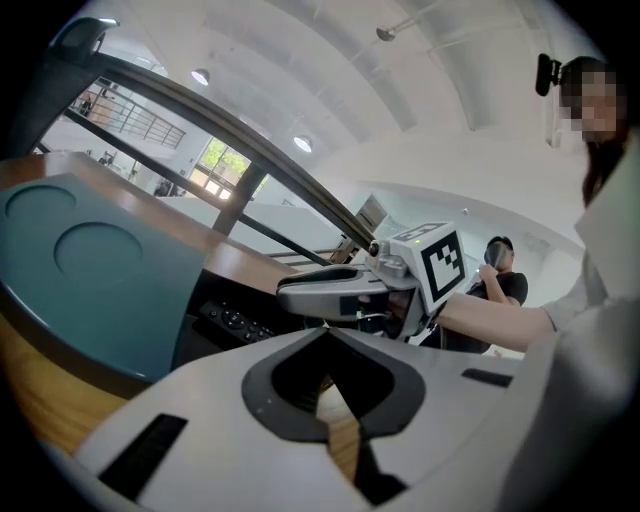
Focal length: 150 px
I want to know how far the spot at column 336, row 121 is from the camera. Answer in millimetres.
3090 millimetres

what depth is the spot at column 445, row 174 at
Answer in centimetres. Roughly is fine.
151 centimetres

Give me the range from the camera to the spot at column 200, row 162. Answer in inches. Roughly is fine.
159 inches

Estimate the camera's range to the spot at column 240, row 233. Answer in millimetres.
1686 millimetres

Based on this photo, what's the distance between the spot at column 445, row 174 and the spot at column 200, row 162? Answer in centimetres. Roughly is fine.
694 centimetres

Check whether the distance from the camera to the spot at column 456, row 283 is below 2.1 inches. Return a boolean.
false

